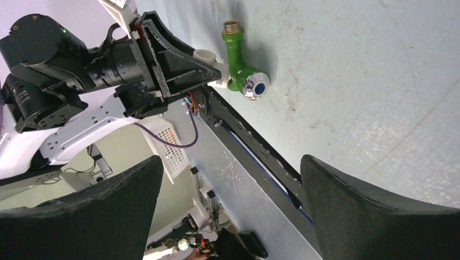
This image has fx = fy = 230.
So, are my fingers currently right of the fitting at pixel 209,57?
yes

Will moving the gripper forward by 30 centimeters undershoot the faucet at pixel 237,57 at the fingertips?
no

